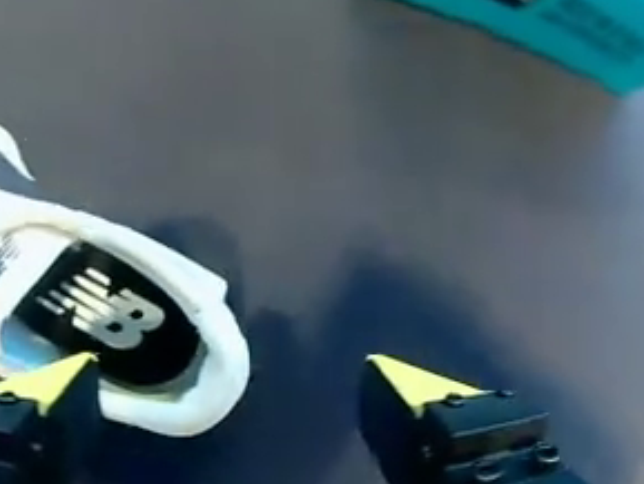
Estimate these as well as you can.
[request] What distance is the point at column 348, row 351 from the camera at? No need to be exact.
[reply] 300 mm.
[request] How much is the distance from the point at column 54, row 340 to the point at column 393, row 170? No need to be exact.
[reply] 235 mm.
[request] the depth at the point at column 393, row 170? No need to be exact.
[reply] 318 mm.
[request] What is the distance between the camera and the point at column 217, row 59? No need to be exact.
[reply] 272 mm.
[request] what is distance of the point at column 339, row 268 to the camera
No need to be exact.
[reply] 299 mm.
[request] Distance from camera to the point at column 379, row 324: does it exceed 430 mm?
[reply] No.
